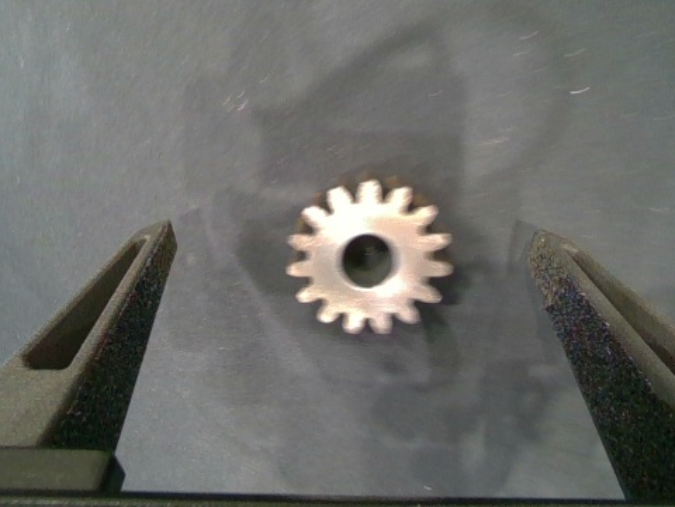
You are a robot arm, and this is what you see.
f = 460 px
<question>Depth to the loose gear @ (371, 258), please. No need to be exact.</question>
<answer>Approximately 133 mm.</answer>
<question>How far does the spot at (179, 278) lie from the point of view of this shot? No need to be exact.</question>
<answer>Approximately 151 mm.</answer>
<question>If I'm looking through this camera, how far away is the spot at (418, 428)? No need to be exact.</question>
<answer>Approximately 167 mm.</answer>
<question>Work out how far the spot at (120, 135) is from the camera's viewpoint. No need to be exact.</question>
<answer>Approximately 138 mm.</answer>
